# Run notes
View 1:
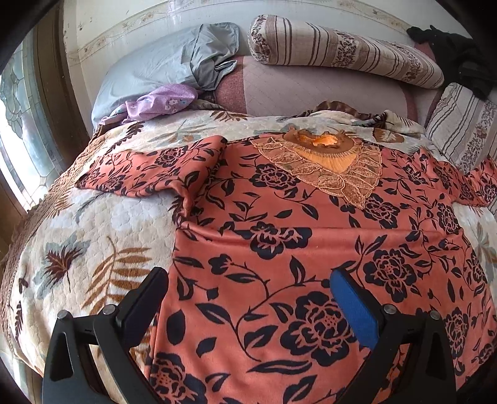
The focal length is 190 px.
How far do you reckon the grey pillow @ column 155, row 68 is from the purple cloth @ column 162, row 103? 21.8cm
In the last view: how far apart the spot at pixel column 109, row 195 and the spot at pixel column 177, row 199 16.0cm
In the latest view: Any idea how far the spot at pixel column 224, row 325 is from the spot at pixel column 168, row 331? 5.2cm
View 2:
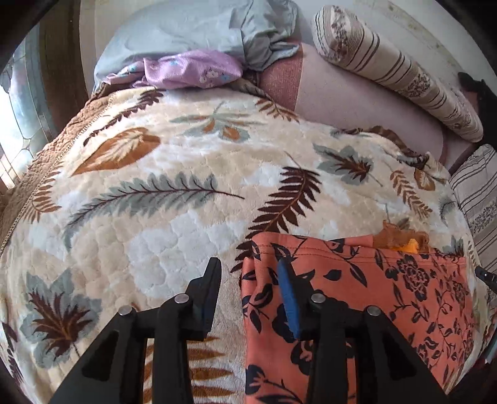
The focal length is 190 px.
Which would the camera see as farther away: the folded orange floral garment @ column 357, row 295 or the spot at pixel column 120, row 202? the spot at pixel column 120, row 202
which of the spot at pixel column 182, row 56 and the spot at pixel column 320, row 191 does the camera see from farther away the spot at pixel column 182, row 56
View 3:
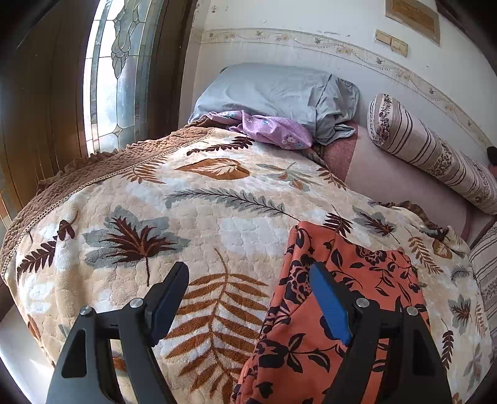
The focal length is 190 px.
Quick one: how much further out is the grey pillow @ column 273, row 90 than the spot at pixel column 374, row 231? 32.4cm
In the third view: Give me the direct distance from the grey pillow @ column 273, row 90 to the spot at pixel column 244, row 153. 39.5cm
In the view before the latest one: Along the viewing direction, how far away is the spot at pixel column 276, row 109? 39.8cm
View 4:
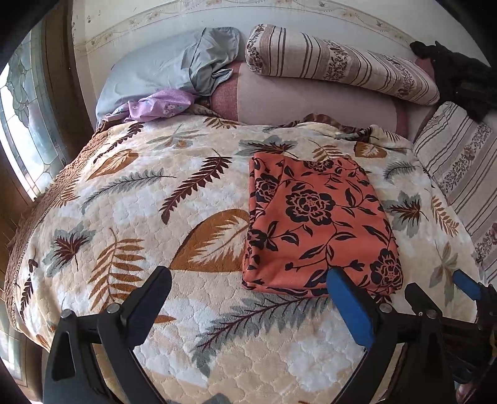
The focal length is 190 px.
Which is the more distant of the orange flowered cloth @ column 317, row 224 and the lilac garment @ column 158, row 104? the lilac garment
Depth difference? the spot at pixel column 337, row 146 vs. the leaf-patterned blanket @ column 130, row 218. 14.7cm
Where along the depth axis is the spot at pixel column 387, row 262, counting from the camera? 19.5cm
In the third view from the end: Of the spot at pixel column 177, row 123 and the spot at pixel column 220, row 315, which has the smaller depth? the spot at pixel column 220, row 315
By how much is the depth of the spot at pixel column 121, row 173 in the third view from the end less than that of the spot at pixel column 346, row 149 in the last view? 19.6cm
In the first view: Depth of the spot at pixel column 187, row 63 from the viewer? 44.8cm
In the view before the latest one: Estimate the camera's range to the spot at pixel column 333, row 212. 38.1cm
